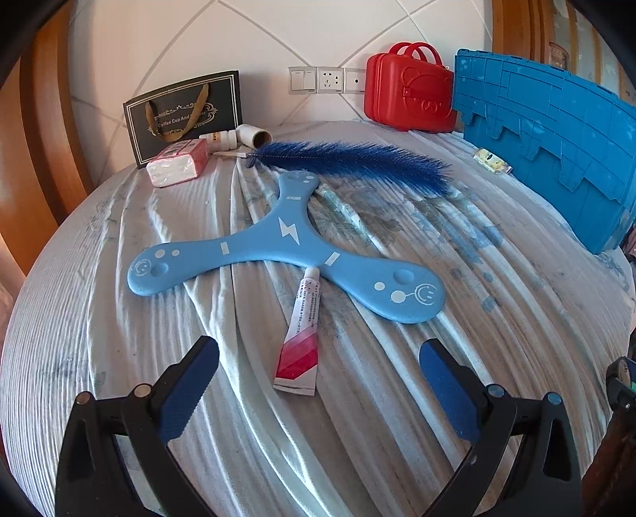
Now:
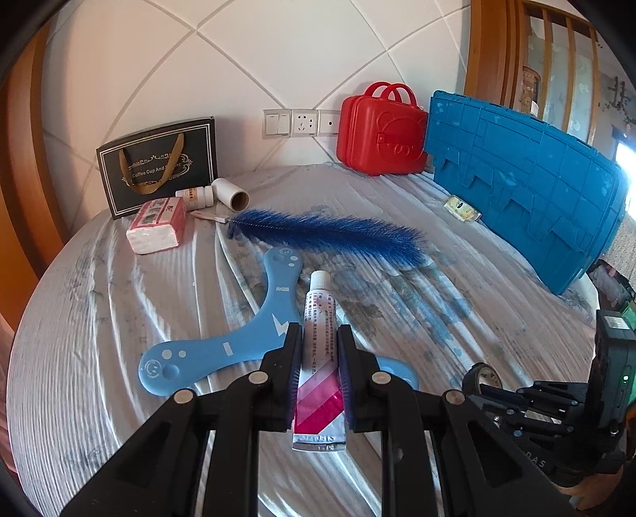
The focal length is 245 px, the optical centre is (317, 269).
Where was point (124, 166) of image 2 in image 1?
[150, 117]
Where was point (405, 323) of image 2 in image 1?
[428, 239]
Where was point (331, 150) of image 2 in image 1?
[359, 107]
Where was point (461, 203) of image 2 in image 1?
[491, 155]
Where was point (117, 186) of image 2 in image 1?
[143, 137]
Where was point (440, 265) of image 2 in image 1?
[469, 198]
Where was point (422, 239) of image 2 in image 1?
[449, 173]
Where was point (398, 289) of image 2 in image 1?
[421, 210]
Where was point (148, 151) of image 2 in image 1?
[173, 102]
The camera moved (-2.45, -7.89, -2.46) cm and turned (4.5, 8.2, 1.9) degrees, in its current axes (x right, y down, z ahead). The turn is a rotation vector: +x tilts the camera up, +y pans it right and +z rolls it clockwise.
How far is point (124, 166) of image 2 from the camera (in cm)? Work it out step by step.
In image 1: (150, 117)
Lens distortion: too large to triangulate
Estimated depth: about 35.4 cm
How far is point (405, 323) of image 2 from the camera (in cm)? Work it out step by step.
In image 1: (428, 239)
Lens distortion: too large to triangulate
Estimated depth: about 27.3 cm
